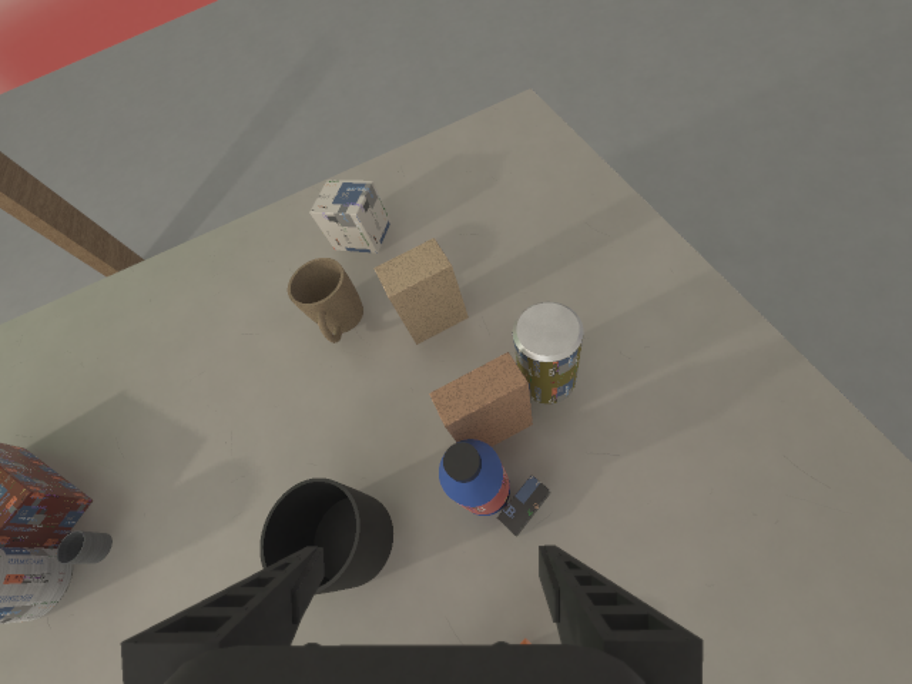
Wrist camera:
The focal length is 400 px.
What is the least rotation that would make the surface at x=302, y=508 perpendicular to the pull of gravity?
89 degrees.
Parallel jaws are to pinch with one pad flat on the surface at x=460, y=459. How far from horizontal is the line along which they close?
90 degrees.
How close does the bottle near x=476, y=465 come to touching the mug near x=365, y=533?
0.078 metres.
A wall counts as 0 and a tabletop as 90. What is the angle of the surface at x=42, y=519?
0 degrees.
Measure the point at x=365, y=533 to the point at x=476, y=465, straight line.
0.132 metres.
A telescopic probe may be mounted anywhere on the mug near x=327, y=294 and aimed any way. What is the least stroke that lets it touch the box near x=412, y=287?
0.057 metres.
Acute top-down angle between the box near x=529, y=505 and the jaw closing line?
46 degrees.
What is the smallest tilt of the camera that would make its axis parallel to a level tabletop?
59 degrees.
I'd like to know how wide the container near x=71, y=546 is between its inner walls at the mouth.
0.033 metres.
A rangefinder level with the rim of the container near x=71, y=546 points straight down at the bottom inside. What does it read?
0.030 metres.
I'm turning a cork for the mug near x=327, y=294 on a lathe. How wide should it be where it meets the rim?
0.070 metres.
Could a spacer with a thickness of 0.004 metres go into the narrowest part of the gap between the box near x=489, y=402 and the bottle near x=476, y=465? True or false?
True.
